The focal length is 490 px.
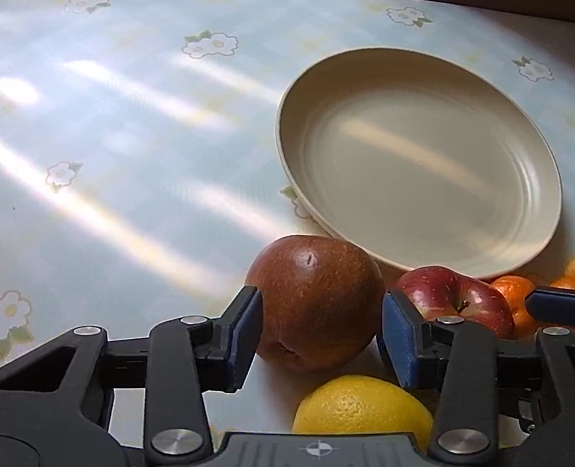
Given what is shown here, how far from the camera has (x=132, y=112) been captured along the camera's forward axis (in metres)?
0.309

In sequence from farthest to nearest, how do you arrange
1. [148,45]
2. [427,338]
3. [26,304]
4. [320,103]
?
1. [148,45]
2. [320,103]
3. [26,304]
4. [427,338]

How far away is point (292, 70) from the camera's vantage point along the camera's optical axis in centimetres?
35.2

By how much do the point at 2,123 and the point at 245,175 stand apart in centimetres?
17.7

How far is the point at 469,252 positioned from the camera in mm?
276

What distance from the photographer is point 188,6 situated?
388 millimetres

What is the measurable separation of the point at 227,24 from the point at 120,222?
209 mm

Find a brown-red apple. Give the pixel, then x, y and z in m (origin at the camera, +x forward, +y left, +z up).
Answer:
(315, 300), at (0.189, -0.011, -0.026)

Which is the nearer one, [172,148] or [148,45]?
[172,148]

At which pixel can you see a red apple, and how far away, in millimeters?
(449,295), 205 millimeters

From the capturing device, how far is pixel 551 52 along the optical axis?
435 millimetres

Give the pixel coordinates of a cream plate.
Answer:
(421, 159)

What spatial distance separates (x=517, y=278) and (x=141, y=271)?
198mm

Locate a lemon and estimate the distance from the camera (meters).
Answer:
(361,408), 0.175 meters

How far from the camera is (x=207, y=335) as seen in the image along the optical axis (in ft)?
0.353

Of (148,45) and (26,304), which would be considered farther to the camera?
(148,45)

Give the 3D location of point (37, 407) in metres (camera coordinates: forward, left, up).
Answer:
(0.067, 0.040, -0.029)

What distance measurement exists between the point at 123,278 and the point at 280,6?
28.8cm

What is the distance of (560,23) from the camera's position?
1.584 feet

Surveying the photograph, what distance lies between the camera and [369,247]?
26.9cm

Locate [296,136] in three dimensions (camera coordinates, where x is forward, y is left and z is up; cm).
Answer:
(29.7, -0.6, 6.0)
